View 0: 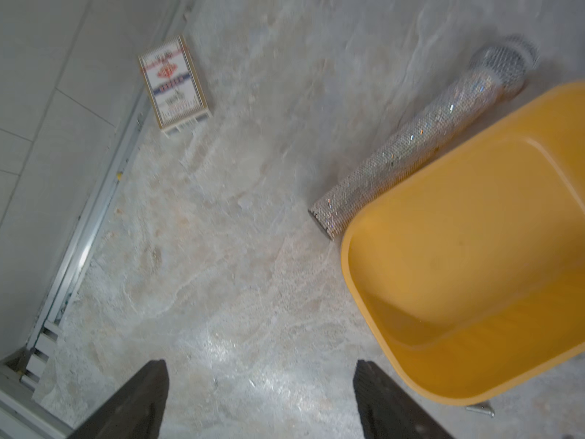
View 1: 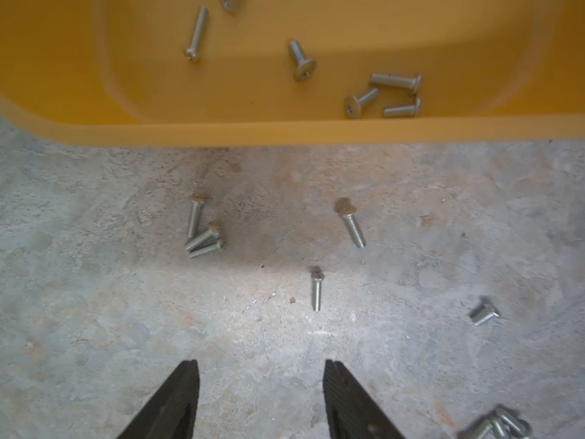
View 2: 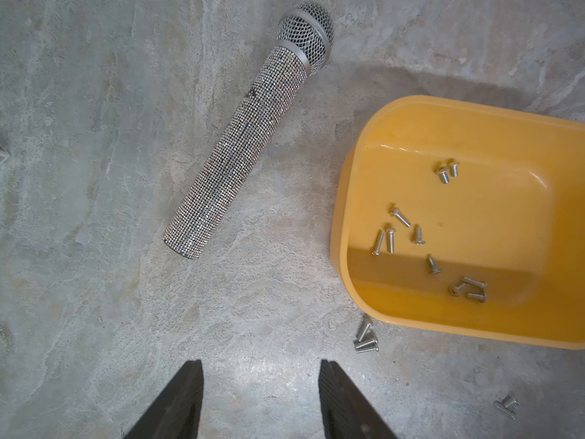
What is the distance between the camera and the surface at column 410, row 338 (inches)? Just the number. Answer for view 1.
6.1

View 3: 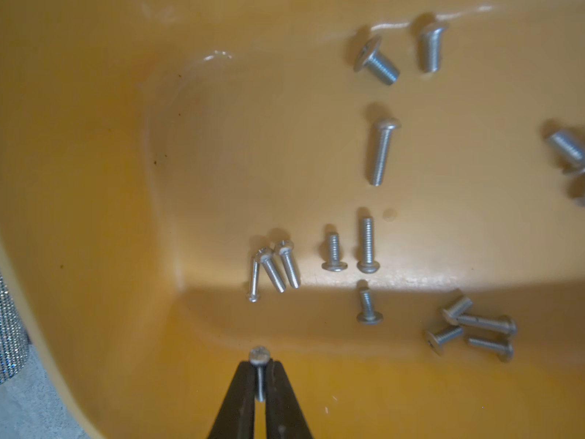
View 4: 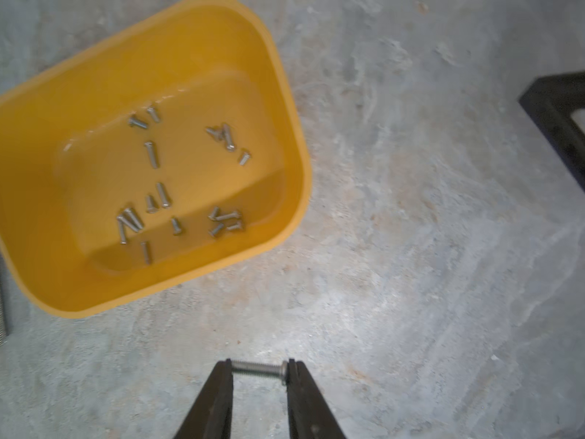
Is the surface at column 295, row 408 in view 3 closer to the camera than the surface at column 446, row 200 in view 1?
yes

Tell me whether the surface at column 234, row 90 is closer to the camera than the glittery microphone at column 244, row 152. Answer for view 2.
no

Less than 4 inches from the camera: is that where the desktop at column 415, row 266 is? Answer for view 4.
no

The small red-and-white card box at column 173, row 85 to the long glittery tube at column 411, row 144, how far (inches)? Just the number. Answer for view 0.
9.9

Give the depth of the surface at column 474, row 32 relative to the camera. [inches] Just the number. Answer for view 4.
8.9

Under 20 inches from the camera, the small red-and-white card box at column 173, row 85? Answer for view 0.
yes

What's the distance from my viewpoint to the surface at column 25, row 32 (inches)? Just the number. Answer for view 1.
3.4

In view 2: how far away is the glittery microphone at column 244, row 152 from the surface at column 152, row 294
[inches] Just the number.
6.3

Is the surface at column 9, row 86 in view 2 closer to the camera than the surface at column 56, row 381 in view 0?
yes

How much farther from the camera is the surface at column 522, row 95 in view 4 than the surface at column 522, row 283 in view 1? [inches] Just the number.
3.2

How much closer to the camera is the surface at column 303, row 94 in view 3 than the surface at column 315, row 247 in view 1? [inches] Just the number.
1.8

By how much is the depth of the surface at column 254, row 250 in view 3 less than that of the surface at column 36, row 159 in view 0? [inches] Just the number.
4.7

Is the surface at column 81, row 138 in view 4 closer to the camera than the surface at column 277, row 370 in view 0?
yes

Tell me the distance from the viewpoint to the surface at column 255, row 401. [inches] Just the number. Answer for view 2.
9.6

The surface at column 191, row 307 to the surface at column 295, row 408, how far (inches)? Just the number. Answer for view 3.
3.4

